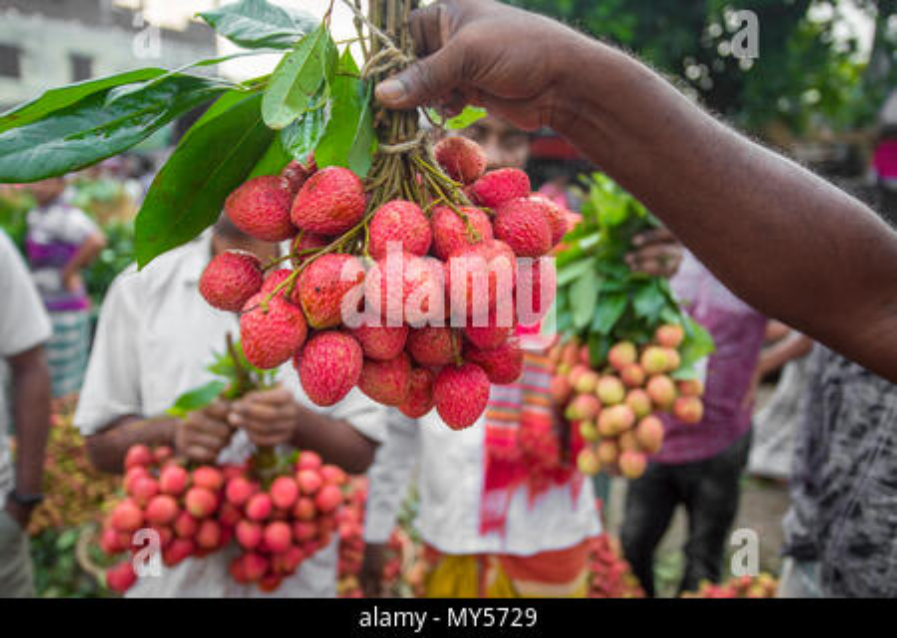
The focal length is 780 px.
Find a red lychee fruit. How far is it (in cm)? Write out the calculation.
Position in the image: (405, 290)
Opposite edges: (365, 286), (443, 294)
Apparent span = sqrt((443 - 365)^2 + (294 - 286)^2) = 78 px
True span ≈ 3.7 cm
Distance = focal length * true span / apparent span = 780 * 3.7 / 78 = 37.0 cm
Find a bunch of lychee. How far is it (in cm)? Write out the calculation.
Position in the image: (391, 282)
Opposite edges: (200, 286), (555, 282)
Apparent span = sqrt((555 - 200)^2 + (286 - 282)^2) = 355 px
True span ≈ 17.6 cm
Distance = focal length * true span / apparent span = 780 * 17.6 / 355 = 38.7 cm
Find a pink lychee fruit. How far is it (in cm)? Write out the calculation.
Position in the image: (329, 367)
Opposite edges: (317, 403), (341, 333)
Apparent span = sqrt((341 - 317)^2 + (403 - 333)^2) = 74 px
True span ≈ 3.6 cm
Distance = focal length * true span / apparent span = 780 * 3.6 / 74 = 37.9 cm
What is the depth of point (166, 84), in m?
0.393
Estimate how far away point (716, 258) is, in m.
0.516
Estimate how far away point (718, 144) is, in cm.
49.8
